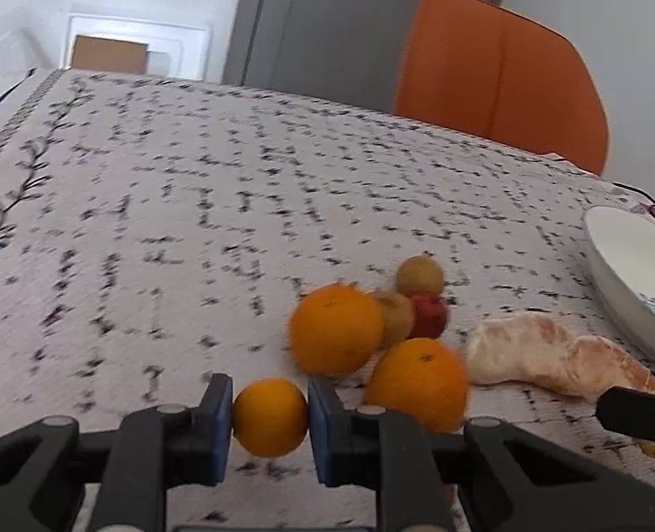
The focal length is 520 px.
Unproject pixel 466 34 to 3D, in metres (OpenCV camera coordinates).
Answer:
(0.232, -0.372, 0.768)

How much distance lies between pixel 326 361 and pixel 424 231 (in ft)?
0.53

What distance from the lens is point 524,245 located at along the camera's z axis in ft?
1.22

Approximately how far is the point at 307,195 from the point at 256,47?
4.692ft

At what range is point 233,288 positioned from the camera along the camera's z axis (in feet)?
0.78

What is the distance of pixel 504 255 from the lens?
0.35 meters

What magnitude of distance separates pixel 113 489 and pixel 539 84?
97.0 centimetres

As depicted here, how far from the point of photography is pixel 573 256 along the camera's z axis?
1.274 feet

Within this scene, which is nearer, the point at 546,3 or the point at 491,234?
the point at 491,234

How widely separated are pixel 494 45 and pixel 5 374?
2.890 ft

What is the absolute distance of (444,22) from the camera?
0.73 metres

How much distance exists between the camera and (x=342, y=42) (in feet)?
5.34

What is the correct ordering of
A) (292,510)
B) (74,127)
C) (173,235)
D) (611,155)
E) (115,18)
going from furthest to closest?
(115,18) > (611,155) > (74,127) > (173,235) > (292,510)

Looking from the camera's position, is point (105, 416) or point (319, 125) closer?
point (105, 416)

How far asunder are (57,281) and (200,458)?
0.15 meters

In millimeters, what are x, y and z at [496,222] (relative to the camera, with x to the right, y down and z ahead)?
(129, -32, 383)

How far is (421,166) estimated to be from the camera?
17.08 inches

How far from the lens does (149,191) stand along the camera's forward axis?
0.944ft

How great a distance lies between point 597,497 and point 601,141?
0.96 meters

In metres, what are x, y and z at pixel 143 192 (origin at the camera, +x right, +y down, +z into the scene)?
(-0.106, -0.043, 0.286)

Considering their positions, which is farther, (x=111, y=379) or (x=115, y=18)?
(x=115, y=18)

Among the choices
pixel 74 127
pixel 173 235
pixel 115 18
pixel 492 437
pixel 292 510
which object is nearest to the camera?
pixel 492 437

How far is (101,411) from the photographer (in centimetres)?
16.6
